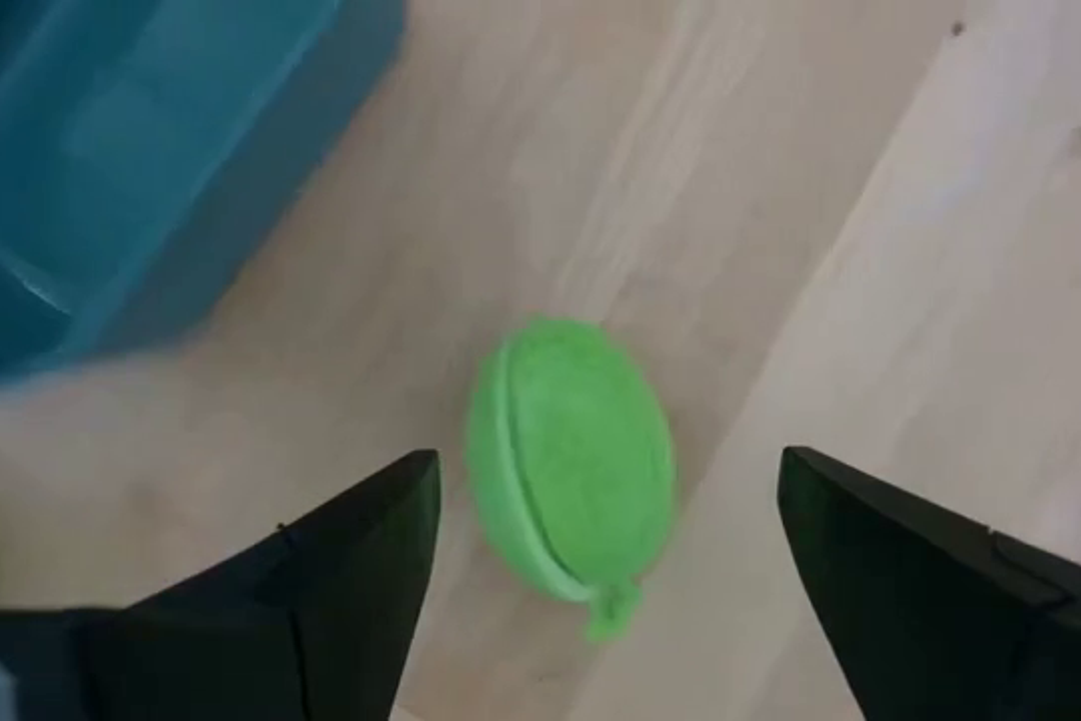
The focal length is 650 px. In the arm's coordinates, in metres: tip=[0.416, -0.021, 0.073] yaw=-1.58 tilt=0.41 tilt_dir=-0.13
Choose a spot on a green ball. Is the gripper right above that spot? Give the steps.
Green ball: pixel (571, 461)
Spot straight below the gripper: (585, 454)
Error right in the picture ≈ -0.003 m
Error up in the picture ≈ -0.001 m
Picture right, in the arm's axes = (cos(yaw), sin(yaw)) = (cos(-1.58), sin(-1.58)) = (-0.009, -1.000)
Picture up, in the arm's axes = (-sin(yaw), cos(yaw)) = (1.000, -0.009)
Move = error right × picture right + error up × picture up = -0.003 × (-0.009, -1.000) + (-0.001) × (1.000, -0.009) = (-0.001, 0.003) m
Target = tip + move = (0.416, -0.021) + (-0.001, 0.003) = (0.415, -0.018) m
Distance to move = √((-0.001)² + 0.003²) = 0.003 m
Lined up (within 0.02 m)? 0.003 < 0.02, so yes
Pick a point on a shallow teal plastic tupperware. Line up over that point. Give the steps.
Shallow teal plastic tupperware: pixel (123, 127)
Spot straight below the gripper: (585, 454)
Error right in the picture ≈ -0.120 m
Error up in the picture ≈ 0.083 m
Picture right, in the arm's axes = (cos(yaw), sin(yaw)) = (cos(-1.58), sin(-1.58)) = (-0.009, -1.000)
Picture up, in the arm's axes = (-sin(yaw), cos(yaw)) = (1.000, -0.009)
Move = error right × picture right + error up × picture up = -0.120 × (-0.009, -1.000) + 0.083 × (1.000, -0.009) = (0.084, 0.119) m
Target = tip + move = (0.416, -0.021) + (0.084, 0.119) = (0.500, 0.098) m
Distance to move = √(0.084² + 0.119²) = 0.146 m
Lined up already (within 0.02 m)? 0.146 ≥ 0.02, so no
